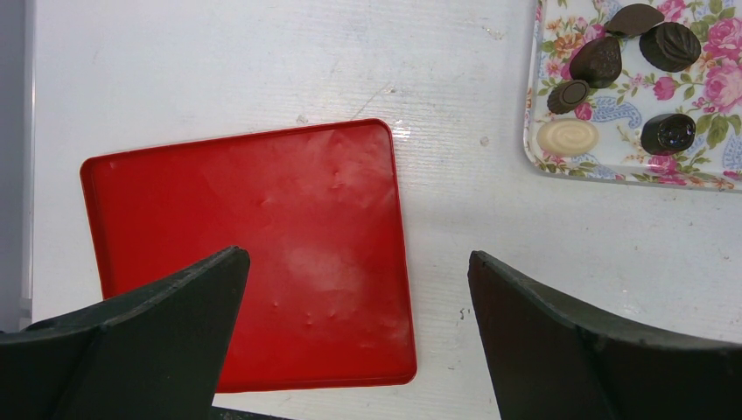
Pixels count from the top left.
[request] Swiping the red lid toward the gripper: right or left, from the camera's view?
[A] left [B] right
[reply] [B] right
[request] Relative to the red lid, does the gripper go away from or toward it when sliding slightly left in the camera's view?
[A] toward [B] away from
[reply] [A] toward
